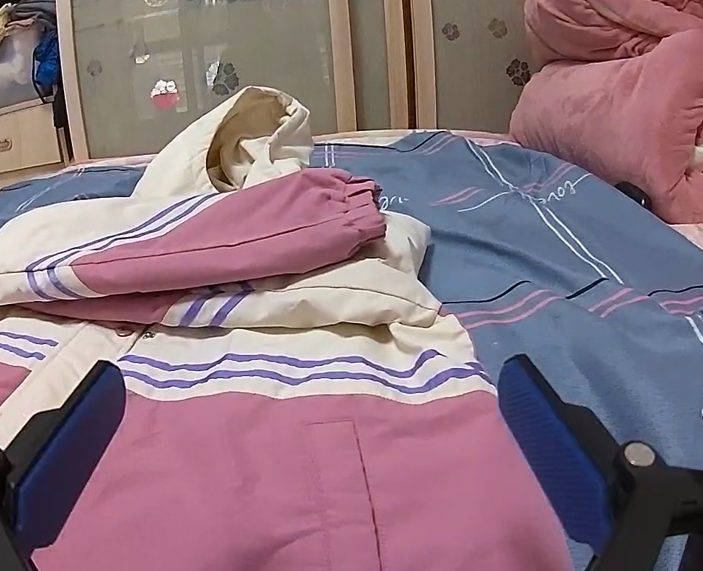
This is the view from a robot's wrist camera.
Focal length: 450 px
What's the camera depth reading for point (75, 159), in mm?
I'd say 1097 mm.
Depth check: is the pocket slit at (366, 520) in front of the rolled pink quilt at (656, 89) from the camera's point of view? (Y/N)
Y
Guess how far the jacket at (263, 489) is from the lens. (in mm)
188 mm or so.
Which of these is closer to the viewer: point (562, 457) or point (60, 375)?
Point (562, 457) is closer.
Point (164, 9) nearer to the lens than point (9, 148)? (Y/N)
Y
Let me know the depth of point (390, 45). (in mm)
Close to 1084 mm.
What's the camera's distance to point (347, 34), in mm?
Maybe 1032 mm.
